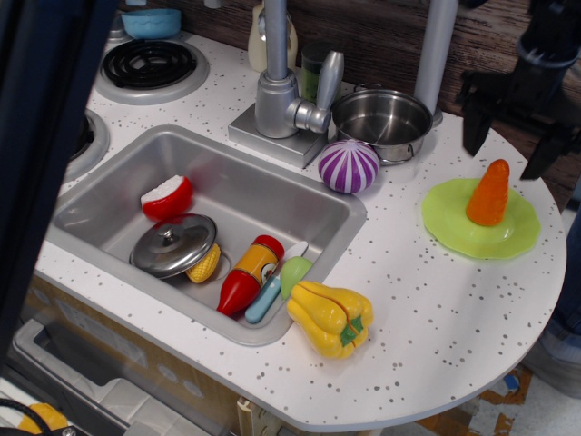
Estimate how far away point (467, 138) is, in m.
0.45
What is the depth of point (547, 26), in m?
0.35
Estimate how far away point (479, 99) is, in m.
0.42
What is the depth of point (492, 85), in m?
0.41
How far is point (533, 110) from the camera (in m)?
0.40
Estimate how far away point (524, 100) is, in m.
0.40
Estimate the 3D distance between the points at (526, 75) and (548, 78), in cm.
1.5
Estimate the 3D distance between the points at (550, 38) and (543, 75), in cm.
2.8
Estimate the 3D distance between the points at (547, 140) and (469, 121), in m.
0.06
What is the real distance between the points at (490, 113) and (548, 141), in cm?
4.9
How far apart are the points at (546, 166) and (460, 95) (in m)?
0.09
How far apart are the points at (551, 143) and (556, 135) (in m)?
0.007
